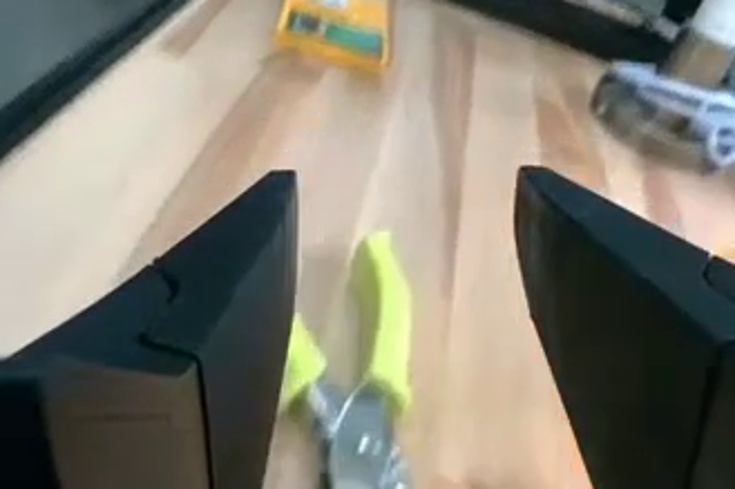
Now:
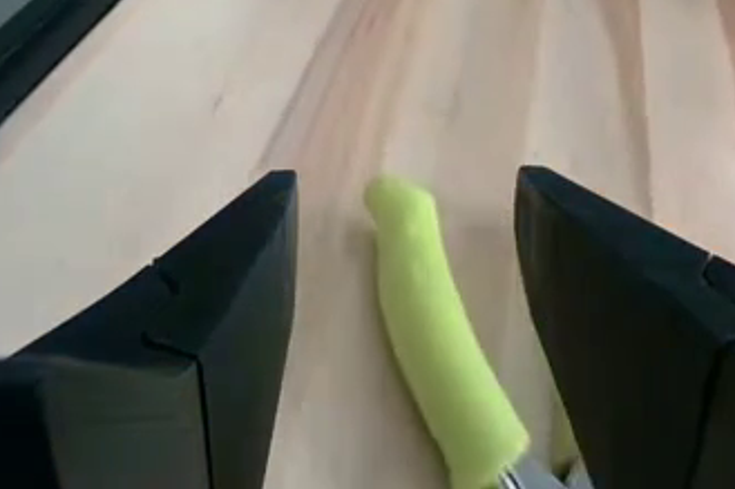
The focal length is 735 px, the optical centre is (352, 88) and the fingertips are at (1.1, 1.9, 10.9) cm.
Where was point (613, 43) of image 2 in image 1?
[441, 144]
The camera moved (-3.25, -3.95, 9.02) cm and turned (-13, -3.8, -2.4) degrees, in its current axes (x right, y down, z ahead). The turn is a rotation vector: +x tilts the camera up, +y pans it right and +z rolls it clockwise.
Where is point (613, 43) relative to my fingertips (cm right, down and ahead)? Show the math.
Same point in image 1: (441, 144)
Lens distortion: small
Corrected for the turn = (441, 144) rotated by (13, 3.8, 2.4) degrees = (493, -19)
Shift in x = 493 − 613 = -120 px
Pixels from centre = 493 − 352 = 141 px
Depth = (focal length × move right − pixels from centre × move ahead) / shift = (735 × (-3.25) − 141 × 9.02) / (-120) = (-2388.75 − 1271.82) / (-120) = -3660.57 / (-120) = 30.5 cm
Right of the camera = (x − centre x) × depth / focal length = (613 − 352) × 30.5 / 735 = 10.8 cm
Down from the camera = (y − centre y) × depth / focal length = (43 − 88) × 30.5 / 735 = -1.9 cm
Offset = (right, down, depth) − fingertips = (10.8, -1.9, 30.5) − (1.1, 1.9, 10.9) = (9.7, -3.8, 19.6) cm
Is that point where the fingertips would close? no
